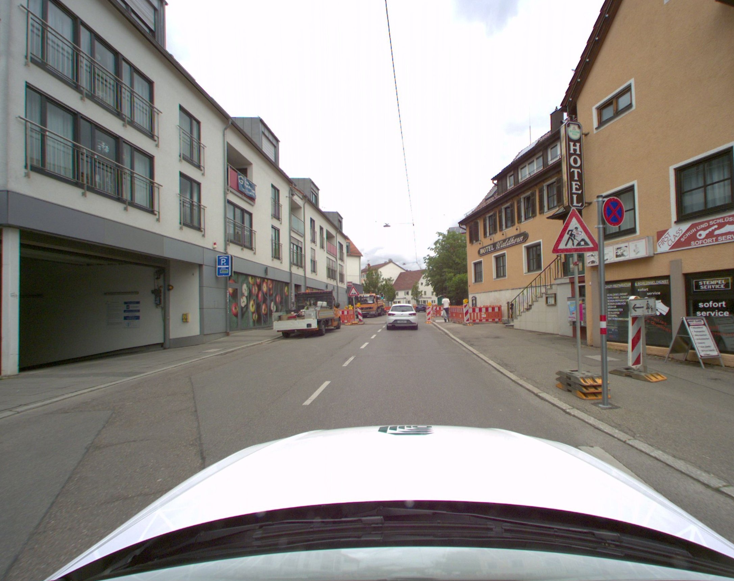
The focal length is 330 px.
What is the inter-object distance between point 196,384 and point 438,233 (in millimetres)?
31976

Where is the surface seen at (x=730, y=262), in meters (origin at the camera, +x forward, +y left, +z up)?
(6.04, -7.53, 0.58)

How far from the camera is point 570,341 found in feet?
33.8

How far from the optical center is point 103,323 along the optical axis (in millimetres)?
16185

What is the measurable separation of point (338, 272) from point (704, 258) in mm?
36156

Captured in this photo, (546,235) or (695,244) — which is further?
(546,235)

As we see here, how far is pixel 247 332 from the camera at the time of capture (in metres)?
18.9

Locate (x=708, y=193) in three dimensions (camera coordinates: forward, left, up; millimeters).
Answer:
(6703, -7726, 2175)

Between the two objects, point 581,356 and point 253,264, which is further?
point 253,264

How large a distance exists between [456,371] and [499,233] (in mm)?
15021

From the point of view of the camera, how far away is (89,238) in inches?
416

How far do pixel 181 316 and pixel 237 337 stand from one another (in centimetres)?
246

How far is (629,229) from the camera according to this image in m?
8.22

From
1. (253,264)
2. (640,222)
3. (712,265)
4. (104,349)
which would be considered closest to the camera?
(712,265)

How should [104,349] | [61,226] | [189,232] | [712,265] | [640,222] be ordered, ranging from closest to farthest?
[712,265]
[640,222]
[61,226]
[189,232]
[104,349]

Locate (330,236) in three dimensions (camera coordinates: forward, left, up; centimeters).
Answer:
(3980, 407, 624)

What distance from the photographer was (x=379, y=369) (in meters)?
7.45

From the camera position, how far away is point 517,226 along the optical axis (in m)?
17.8

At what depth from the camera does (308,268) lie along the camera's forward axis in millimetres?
29789

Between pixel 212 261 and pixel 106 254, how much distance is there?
3932mm

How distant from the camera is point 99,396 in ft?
21.4

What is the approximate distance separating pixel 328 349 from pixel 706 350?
380 inches
